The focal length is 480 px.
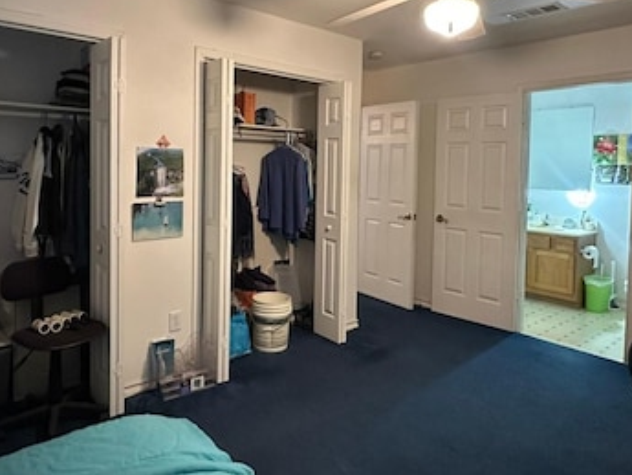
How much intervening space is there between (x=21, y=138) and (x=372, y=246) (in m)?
3.35

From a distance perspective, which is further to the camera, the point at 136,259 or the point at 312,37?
the point at 312,37

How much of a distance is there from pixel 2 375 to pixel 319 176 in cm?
255

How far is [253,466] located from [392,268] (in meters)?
2.79

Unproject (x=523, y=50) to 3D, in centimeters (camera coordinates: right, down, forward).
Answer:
(173, -159, 400)

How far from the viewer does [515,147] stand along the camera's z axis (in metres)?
4.13

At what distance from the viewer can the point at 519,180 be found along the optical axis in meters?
4.14

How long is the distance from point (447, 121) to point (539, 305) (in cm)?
222

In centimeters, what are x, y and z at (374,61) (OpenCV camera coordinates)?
(58, -179, 469)

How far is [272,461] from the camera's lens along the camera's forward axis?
8.07ft

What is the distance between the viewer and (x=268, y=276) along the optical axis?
423cm

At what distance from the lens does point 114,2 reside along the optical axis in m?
2.49

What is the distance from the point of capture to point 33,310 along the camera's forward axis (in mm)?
2871

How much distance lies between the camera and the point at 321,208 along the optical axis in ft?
13.1

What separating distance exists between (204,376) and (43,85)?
2223 mm

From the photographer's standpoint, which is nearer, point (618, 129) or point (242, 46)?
point (242, 46)

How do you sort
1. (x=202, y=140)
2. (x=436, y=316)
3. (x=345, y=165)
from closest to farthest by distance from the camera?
(x=202, y=140), (x=345, y=165), (x=436, y=316)

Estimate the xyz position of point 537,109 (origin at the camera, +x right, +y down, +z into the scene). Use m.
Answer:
(2.55, -1.52, 5.59)

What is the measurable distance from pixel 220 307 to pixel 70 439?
5.01ft

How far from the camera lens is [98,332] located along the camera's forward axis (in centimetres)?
261

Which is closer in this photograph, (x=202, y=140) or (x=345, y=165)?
(x=202, y=140)

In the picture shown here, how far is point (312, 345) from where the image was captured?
3918 millimetres

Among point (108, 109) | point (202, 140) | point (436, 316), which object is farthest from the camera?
point (436, 316)
